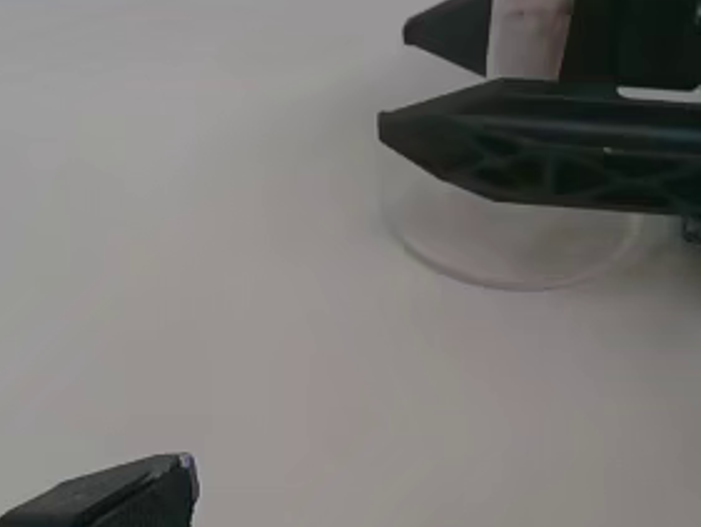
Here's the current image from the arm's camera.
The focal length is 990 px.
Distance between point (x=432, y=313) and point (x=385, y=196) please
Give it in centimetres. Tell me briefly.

A string stretched from point (x=432, y=313) to point (x=385, y=196) would measure 4.5 cm.

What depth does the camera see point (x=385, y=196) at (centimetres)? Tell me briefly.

In this image, the depth of point (x=385, y=196) is roughly 25.9 cm.

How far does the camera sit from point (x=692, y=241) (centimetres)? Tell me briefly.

Seen from the camera, point (x=692, y=241) lies at a depth of 24.5 cm.

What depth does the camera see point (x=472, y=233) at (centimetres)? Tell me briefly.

The range from the camera to point (x=472, y=233) is 24.7 cm.

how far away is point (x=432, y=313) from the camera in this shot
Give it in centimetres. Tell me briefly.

The camera sees point (x=432, y=313) at a depth of 22.5 cm.

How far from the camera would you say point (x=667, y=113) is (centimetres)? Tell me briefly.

Seen from the camera, point (x=667, y=113) lies at a depth of 19.4 cm.

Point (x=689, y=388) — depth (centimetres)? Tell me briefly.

The depth of point (x=689, y=388) is 20.6 cm.

